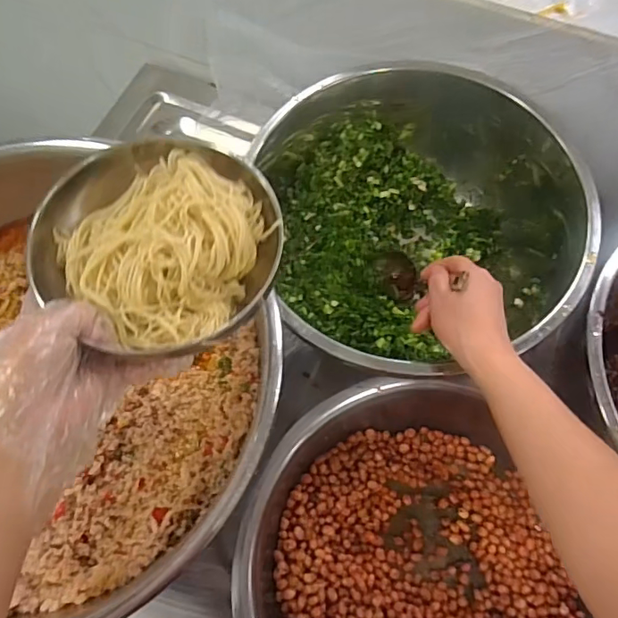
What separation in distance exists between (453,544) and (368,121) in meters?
0.488

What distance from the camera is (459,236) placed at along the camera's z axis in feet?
2.129

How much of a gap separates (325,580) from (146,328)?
0.319 m

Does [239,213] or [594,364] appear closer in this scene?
[239,213]

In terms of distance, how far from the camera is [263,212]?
1.278 ft

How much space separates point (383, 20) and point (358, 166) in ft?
0.521

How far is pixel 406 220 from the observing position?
0.666 m

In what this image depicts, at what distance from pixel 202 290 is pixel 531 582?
43.8cm

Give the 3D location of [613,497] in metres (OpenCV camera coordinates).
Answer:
(0.180, 0.112, 0.303)

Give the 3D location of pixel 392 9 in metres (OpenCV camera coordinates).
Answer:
(0.088, -0.316, 0.540)

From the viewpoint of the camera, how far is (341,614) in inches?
19.00

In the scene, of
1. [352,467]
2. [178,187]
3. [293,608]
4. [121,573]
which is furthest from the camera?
[352,467]

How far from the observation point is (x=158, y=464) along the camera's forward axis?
1.582 ft

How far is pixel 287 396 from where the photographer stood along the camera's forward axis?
616 mm

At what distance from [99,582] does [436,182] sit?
57.4 cm

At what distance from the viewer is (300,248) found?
0.605m

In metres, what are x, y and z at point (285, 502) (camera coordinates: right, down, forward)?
(-0.023, 0.192, 0.507)

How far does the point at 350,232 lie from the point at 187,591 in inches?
16.95

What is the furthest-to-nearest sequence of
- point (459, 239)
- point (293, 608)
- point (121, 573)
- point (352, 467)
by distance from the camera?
point (459, 239)
point (352, 467)
point (293, 608)
point (121, 573)

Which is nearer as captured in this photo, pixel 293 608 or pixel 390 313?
pixel 293 608

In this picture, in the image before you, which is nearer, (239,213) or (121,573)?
(239,213)

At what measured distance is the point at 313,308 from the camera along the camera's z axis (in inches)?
22.24

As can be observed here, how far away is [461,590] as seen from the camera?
518mm
